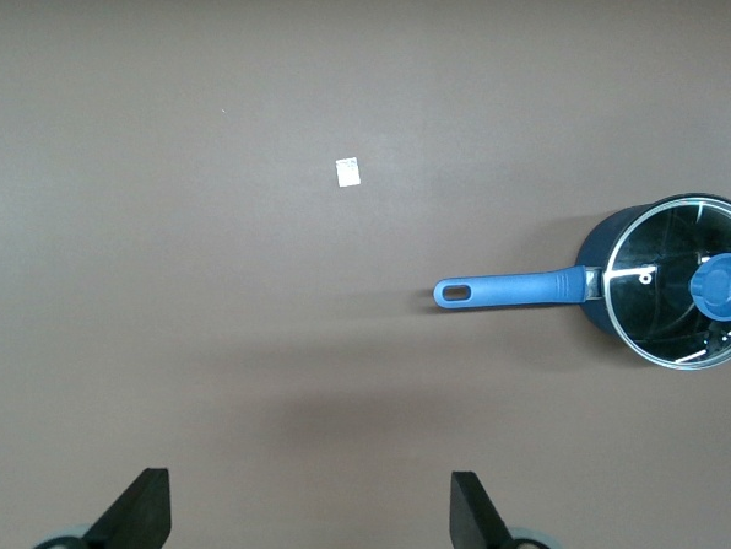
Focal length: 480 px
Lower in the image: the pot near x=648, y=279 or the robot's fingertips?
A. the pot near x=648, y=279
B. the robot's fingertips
B
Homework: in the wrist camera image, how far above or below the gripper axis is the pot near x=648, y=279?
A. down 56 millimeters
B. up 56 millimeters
B
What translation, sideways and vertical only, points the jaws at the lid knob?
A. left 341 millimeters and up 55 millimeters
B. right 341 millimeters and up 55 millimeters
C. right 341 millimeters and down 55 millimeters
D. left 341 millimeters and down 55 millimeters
B
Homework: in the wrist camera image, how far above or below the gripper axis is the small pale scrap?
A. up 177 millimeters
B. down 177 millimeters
A
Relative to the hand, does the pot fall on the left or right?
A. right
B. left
A
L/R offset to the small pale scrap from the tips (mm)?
right 16 millimeters
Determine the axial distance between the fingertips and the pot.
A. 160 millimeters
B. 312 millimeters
B
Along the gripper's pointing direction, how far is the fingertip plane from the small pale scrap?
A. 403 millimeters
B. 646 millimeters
A
